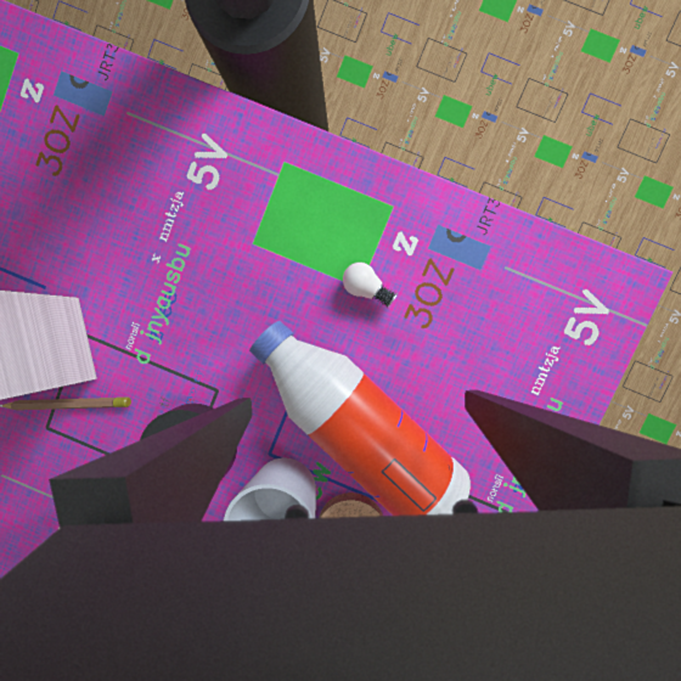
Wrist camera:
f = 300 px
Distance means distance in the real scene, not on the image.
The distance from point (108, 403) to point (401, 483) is 232 millimeters.
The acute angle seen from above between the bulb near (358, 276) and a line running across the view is 33°.
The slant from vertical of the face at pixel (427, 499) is 86°.
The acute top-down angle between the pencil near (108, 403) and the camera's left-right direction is 2°.
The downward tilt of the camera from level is 86°.
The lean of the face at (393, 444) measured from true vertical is 65°.
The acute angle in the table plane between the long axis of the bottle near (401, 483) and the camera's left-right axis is 43°.
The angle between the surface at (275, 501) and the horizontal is 0°.
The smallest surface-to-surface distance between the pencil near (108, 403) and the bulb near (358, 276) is 195 millimeters.
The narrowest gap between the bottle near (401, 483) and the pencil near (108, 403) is 118 millimeters.
